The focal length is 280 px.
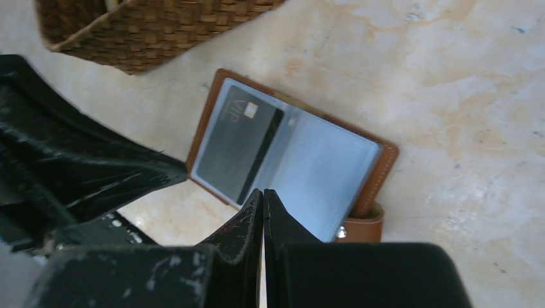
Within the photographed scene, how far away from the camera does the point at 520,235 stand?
163 mm

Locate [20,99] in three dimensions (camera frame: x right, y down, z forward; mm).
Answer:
(-126, -28, 137)

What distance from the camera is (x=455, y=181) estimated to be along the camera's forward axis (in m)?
0.175

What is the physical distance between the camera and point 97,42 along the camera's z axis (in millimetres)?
207

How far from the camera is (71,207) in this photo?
17.7 cm

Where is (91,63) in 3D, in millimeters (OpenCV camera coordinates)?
(-205, -104, 311)

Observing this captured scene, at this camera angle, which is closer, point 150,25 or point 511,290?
point 511,290

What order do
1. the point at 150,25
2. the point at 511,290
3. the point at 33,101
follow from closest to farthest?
the point at 33,101, the point at 511,290, the point at 150,25

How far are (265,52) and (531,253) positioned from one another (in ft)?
0.725

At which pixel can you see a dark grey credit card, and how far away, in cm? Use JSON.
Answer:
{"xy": [239, 144], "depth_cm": 22.6}

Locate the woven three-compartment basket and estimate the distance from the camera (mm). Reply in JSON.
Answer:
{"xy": [148, 31], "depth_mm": 209}

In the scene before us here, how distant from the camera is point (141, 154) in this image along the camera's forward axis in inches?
7.38

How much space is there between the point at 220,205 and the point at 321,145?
11.0 centimetres

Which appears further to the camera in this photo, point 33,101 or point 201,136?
point 201,136

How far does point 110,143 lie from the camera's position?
6.86 inches

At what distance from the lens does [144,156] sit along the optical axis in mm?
189

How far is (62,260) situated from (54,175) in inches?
6.45

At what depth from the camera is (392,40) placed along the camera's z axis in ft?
0.610

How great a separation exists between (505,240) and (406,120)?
0.093m
